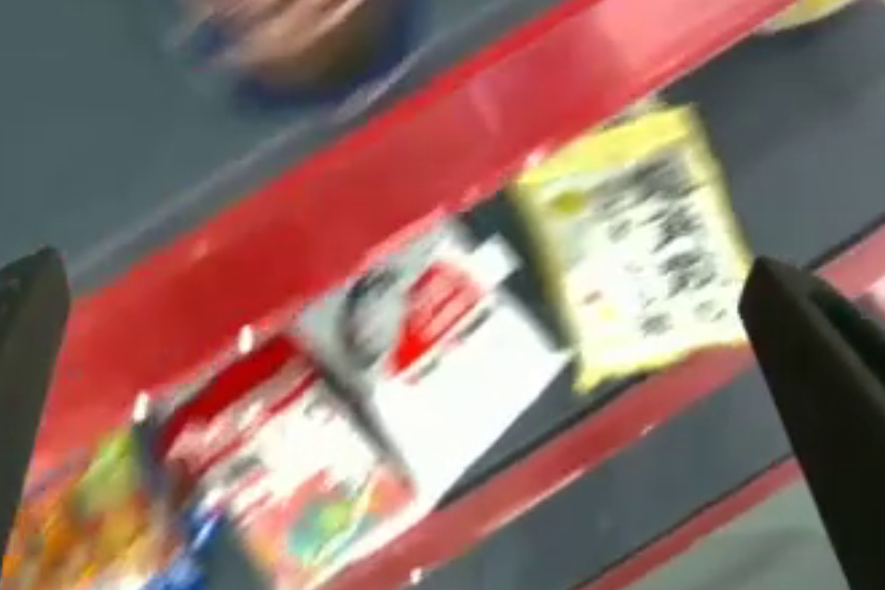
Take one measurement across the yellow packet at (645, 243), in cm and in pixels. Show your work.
True span ≈ 13.5 cm
Edges: (545, 277), (731, 215)
Apparent span = √((731 − 545)² + (277 − 215)²) = 196 px
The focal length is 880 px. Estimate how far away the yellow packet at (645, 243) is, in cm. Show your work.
Distance from the camera = focal length × true span / apparent span = 880 × 13.5 / 196 = 60.6 cm
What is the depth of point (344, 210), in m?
0.252
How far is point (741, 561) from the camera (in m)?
1.010
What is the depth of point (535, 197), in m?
0.666
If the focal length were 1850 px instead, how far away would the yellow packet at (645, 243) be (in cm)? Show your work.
Distance from the camera = focal length × true span / apparent span = 1850 × 13.5 / 196 = 127.4 cm
